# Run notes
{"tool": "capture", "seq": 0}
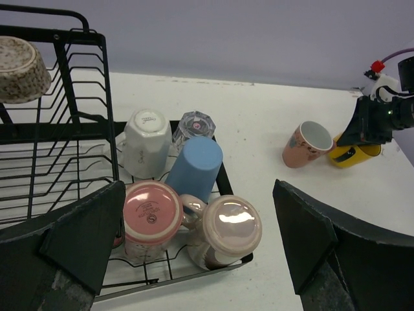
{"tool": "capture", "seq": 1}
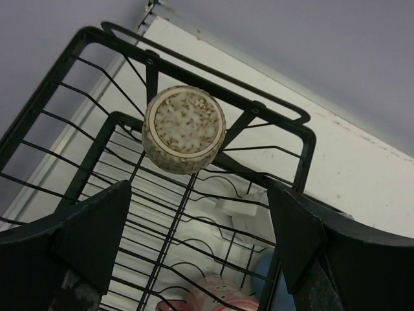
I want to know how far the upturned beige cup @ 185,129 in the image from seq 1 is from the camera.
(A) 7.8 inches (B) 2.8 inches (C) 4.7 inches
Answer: (A) 7.8 inches
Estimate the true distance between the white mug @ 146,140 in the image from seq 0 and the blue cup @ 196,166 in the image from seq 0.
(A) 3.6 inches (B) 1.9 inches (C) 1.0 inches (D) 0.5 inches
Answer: (A) 3.6 inches
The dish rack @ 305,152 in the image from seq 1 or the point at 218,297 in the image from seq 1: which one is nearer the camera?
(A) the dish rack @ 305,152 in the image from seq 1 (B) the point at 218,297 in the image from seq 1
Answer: (A) the dish rack @ 305,152 in the image from seq 1
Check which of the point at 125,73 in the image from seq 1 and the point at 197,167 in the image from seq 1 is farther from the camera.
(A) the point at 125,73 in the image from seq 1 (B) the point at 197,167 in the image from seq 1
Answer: (A) the point at 125,73 in the image from seq 1
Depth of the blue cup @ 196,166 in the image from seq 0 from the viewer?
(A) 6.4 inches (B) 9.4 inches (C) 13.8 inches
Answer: (C) 13.8 inches
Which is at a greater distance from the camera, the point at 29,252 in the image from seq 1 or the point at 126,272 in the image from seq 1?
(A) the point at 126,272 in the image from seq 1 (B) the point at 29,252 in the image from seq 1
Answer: (A) the point at 126,272 in the image from seq 1
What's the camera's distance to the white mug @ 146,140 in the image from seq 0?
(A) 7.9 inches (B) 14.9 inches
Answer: (B) 14.9 inches
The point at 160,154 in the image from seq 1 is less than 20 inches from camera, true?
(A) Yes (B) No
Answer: (A) Yes
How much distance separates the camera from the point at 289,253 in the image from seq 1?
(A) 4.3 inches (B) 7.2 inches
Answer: (A) 4.3 inches
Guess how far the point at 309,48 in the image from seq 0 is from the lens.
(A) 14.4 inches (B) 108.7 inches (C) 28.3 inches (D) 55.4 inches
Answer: (C) 28.3 inches
